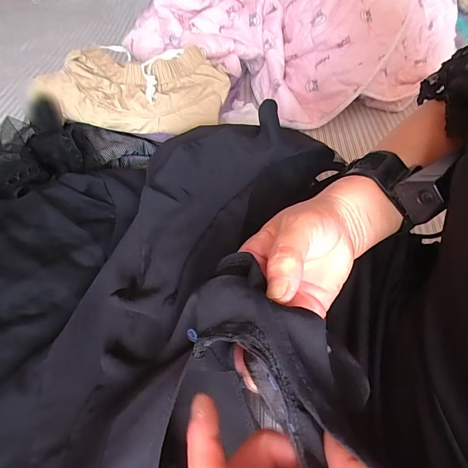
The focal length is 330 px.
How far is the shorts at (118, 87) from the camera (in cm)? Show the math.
Edge pixels: (29, 89), (229, 89)
True size ≈ 30.8 cm
Size in pixels = 229 − 29 = 200 px
Distance from the camera = focal length × true size ÷ size in pixels = 330 × 30.8 ÷ 200 = 50.8 cm
